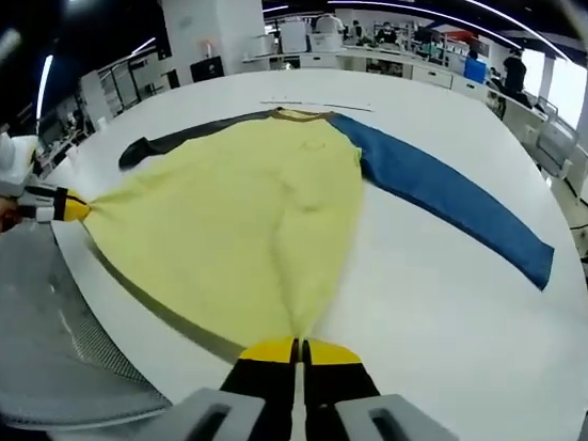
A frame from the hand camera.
Operator: Which one is less deep in the scene, the spot at pixel (213,71) or the spot at pixel (463,279)?
1. the spot at pixel (463,279) 2. the spot at pixel (213,71)
Robot: 1. the spot at pixel (463,279)
Operator: Which one is less deep in the scene, the spot at pixel (226,113) or the spot at pixel (141,254)?
1. the spot at pixel (141,254) 2. the spot at pixel (226,113)
Robot: 1. the spot at pixel (141,254)
Operator: Which one is less deep in the scene, the spot at pixel (196,76) or the spot at pixel (361,231)?
1. the spot at pixel (196,76) 2. the spot at pixel (361,231)
Robot: 2. the spot at pixel (361,231)
Operator: what is distance of the spot at pixel (429,231) to the camera
1. 0.202 m 2. 0.144 m
Robot: 1. 0.202 m
Operator: Determine the distance from the spot at pixel (361,231) to the spot at pixel (141,254).
1. 0.233 m 2. 0.339 m
Robot: 1. 0.233 m
